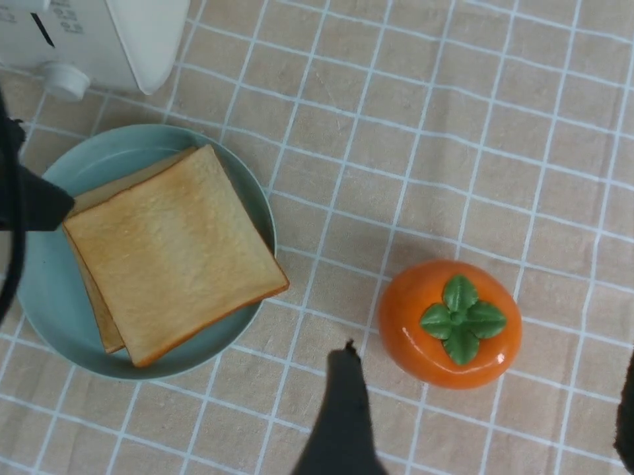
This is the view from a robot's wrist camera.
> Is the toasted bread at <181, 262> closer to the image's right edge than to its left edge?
no
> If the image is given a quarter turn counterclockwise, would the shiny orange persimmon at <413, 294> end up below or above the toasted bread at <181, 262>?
above
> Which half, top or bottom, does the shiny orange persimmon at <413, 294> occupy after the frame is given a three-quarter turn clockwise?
top
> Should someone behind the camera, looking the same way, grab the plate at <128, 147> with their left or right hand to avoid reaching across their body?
left
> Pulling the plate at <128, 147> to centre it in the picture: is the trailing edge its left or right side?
left
